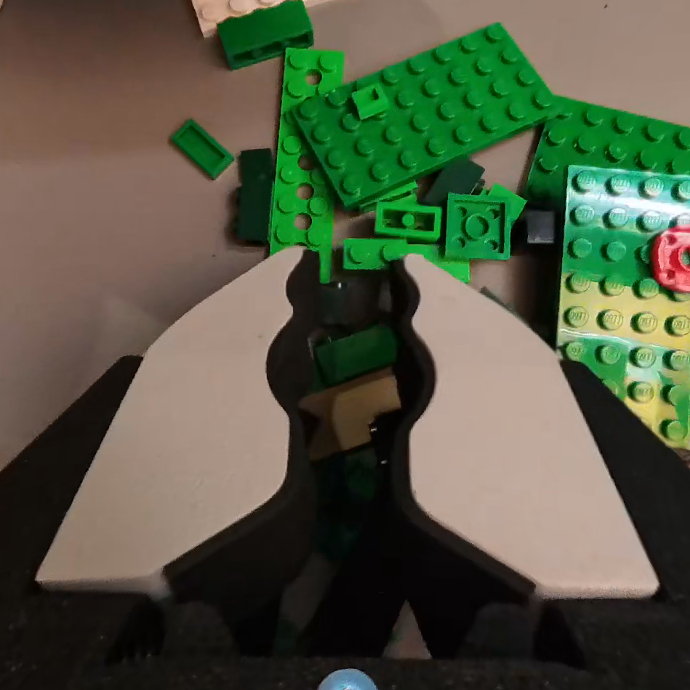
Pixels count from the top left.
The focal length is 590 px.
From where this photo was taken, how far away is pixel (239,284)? Roughly 11.2cm.
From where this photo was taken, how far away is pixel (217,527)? Roughly 7.0cm.
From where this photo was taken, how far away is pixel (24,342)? Roughly 15.2cm.
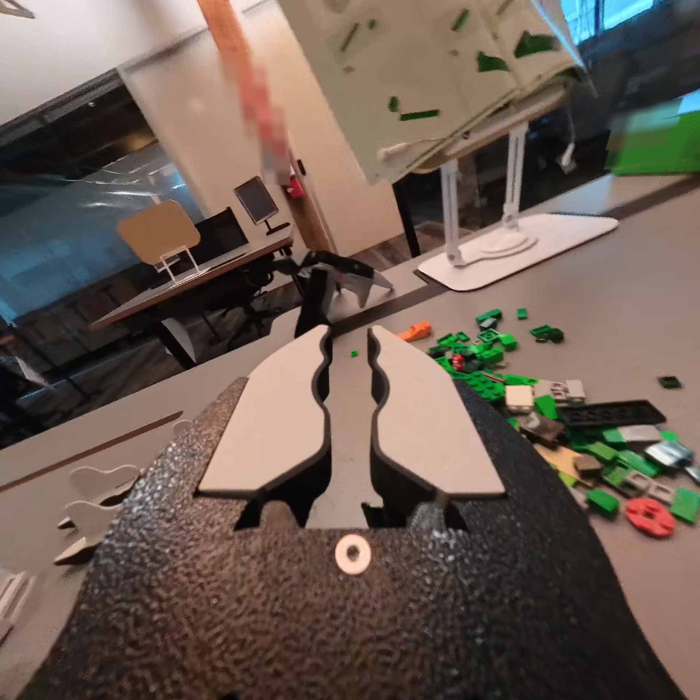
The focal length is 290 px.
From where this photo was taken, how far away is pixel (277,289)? Roughly 384.3cm.
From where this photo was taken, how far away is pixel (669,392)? Roughly 18.0cm.
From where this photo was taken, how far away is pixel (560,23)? Roughly 37.0cm.
